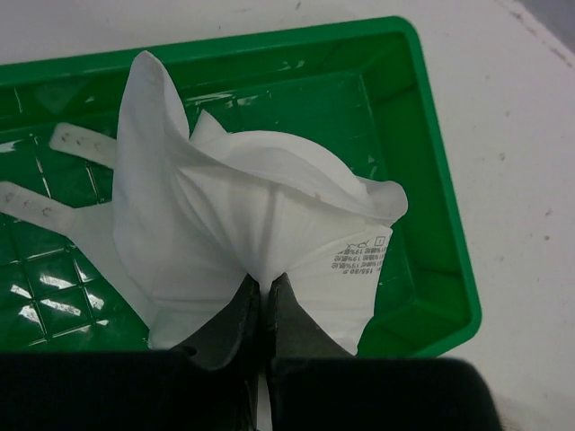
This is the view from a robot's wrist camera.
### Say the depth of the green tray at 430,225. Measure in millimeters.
279

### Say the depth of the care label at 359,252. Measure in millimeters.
155

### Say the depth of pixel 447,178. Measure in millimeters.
260

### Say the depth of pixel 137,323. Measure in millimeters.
243

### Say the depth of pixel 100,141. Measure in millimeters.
226

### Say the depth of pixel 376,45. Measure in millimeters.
255

